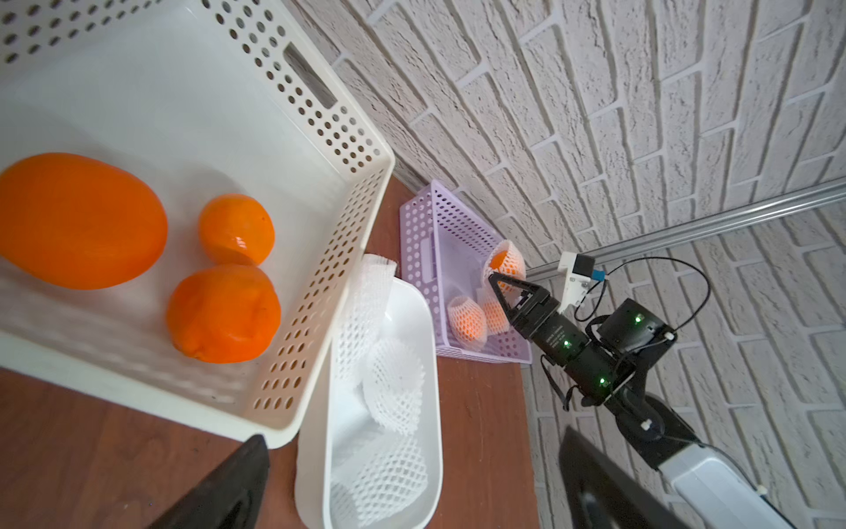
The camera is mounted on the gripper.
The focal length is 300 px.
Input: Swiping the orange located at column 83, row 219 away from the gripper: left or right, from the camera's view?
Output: left
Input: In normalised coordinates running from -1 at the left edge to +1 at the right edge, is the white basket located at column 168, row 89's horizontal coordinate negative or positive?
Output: negative
